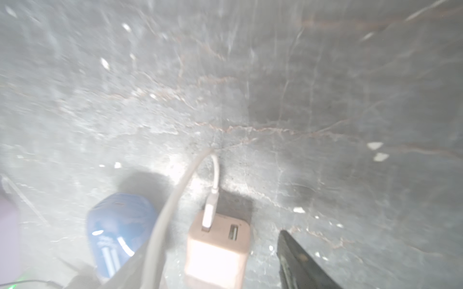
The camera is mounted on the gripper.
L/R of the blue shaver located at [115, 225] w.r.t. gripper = left
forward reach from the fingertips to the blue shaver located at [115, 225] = 0.4 inches
